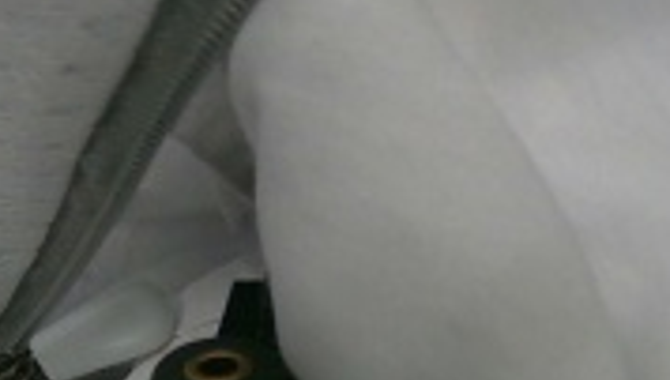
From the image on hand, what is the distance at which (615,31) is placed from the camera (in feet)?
0.270

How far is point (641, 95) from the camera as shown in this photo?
8.1cm

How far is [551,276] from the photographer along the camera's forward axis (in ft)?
0.201

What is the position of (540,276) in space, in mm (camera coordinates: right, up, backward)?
(15, -7, -61)

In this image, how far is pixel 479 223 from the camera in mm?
62

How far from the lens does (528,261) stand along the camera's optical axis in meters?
0.061

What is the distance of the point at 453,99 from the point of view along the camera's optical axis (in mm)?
66

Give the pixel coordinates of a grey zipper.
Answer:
(201, 24)

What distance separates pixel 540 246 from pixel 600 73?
0.088 feet

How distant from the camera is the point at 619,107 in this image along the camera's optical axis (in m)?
0.080

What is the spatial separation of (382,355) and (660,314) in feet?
0.095

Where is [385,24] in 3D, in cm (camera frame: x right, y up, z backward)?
(0.4, 1.4, -6.9)

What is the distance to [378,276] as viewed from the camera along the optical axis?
63mm
